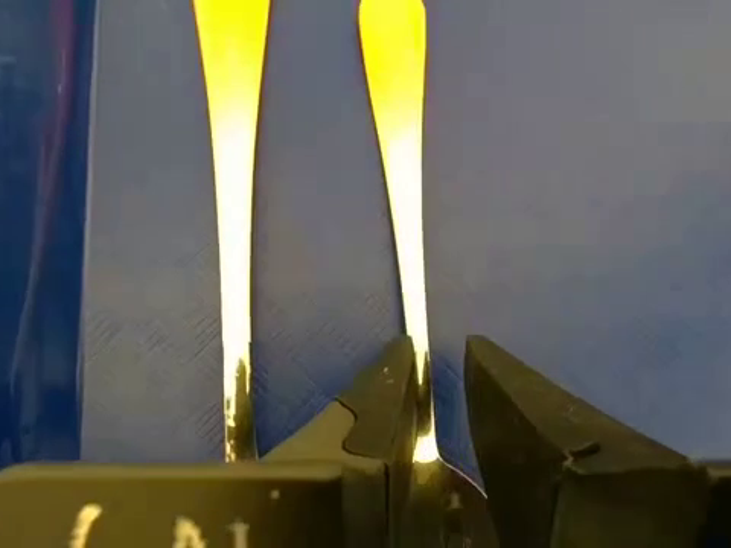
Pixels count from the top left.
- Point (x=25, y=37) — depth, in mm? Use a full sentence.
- The z-distance from the camera to point (x=25, y=37) is 124 millimeters.
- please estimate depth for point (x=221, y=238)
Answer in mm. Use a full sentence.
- The distance between the lens and point (x=221, y=238) is 115 millimeters.
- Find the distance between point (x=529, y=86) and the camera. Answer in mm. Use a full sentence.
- From where the picture was taken, point (x=529, y=86) is about 128 millimeters away.
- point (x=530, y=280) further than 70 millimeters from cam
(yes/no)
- yes
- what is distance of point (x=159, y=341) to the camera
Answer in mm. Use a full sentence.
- The camera depth at point (x=159, y=341) is 110 millimeters.
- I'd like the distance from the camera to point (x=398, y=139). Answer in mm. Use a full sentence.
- Looking through the camera, point (x=398, y=139) is about 126 millimeters away.
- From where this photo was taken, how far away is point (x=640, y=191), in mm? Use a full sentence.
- The camera sees point (x=640, y=191) at a depth of 123 millimeters.
